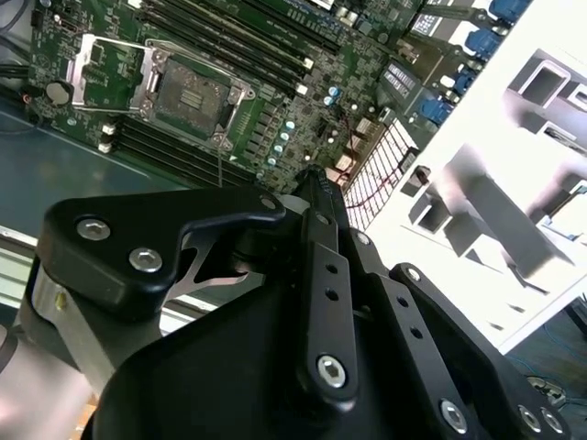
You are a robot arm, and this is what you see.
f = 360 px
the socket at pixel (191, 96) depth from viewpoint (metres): 0.33
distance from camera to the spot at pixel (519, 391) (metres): 0.09
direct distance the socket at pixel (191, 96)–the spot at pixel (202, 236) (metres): 0.27
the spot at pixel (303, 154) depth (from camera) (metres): 0.36
